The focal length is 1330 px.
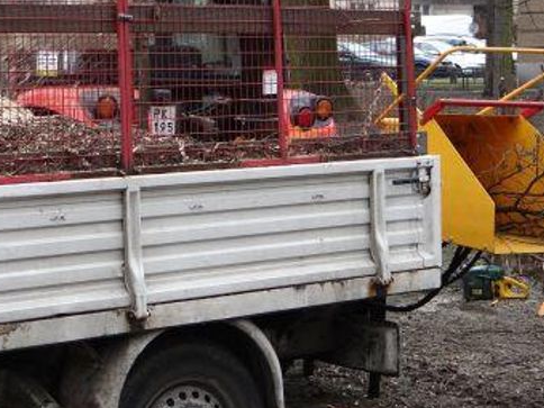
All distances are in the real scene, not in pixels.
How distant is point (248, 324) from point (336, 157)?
771mm

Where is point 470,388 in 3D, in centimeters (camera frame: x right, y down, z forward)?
(100, 93, 675)

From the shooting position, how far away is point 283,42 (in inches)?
203

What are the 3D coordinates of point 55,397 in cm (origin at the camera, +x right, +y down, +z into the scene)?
(-76, 68, 469)

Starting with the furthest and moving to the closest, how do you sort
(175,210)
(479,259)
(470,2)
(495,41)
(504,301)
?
1. (470,2)
2. (495,41)
3. (504,301)
4. (479,259)
5. (175,210)

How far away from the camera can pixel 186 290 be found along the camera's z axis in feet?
15.2

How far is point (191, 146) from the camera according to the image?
16.0ft

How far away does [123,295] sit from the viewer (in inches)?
177

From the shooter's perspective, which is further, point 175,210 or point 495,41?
point 495,41

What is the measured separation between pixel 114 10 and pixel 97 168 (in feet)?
1.82

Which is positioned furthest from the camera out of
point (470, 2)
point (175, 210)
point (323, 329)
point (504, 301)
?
point (470, 2)

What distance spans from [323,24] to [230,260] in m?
1.11

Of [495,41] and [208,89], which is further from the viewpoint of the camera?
[495,41]

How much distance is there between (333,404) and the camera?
6.60m

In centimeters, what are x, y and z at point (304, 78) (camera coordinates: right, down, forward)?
(13, -51, 539)

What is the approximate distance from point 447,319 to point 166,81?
12.4ft

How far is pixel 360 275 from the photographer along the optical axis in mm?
5092

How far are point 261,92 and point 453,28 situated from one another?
44790 mm

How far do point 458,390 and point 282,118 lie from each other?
2274 millimetres

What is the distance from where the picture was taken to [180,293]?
15.1ft

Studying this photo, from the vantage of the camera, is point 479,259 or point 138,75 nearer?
point 138,75

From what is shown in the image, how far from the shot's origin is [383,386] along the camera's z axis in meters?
6.84

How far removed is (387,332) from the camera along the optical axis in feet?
17.8
